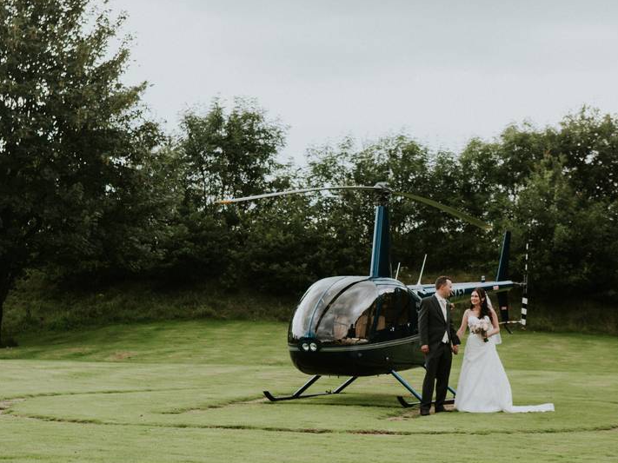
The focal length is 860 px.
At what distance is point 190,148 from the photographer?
55063 millimetres

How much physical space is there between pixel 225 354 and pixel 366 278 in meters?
20.2

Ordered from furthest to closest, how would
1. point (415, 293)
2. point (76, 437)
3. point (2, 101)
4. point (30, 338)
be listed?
point (30, 338)
point (2, 101)
point (415, 293)
point (76, 437)

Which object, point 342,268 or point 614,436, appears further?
point 342,268

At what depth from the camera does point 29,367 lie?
26.4 meters

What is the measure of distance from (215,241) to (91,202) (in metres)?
14.9

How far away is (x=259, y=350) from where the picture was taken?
37.5m

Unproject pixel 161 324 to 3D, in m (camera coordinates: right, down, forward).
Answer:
(-7.95, 5.01, 46.41)

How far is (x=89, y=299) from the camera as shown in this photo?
167 feet

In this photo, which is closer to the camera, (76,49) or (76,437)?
(76,437)

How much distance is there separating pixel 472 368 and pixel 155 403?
19.3 feet

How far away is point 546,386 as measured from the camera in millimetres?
22082

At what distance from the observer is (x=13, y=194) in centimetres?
3706

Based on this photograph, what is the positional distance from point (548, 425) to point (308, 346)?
15.3 ft

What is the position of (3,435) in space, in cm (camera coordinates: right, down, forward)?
(-394, 263, 1108)

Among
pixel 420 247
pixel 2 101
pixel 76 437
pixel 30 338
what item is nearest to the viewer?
pixel 76 437

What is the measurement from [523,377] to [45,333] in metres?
28.8

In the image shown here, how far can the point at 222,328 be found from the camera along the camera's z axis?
44454 mm

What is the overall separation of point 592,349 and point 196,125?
28.6 m

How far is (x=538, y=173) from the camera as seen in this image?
160 ft

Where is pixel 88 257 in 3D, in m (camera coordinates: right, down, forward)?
(-10.69, 1.26, 41.64)

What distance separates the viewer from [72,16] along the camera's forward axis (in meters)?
39.6
